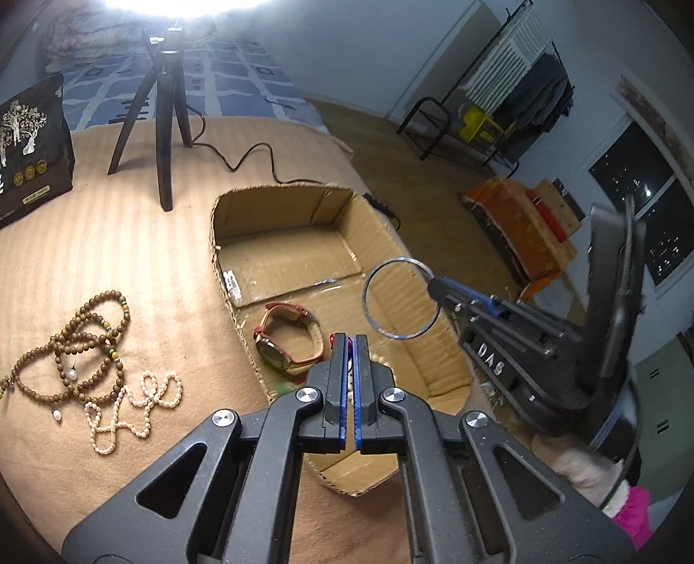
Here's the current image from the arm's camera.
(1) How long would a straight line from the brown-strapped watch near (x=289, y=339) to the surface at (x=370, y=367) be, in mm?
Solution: 155
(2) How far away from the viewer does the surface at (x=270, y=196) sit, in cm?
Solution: 24.8
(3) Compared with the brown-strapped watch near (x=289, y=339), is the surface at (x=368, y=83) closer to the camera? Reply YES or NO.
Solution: NO.
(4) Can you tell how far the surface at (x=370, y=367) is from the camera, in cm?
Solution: 9.2
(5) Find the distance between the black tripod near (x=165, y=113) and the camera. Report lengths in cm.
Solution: 19.1
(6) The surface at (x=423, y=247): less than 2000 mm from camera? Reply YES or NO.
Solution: YES.
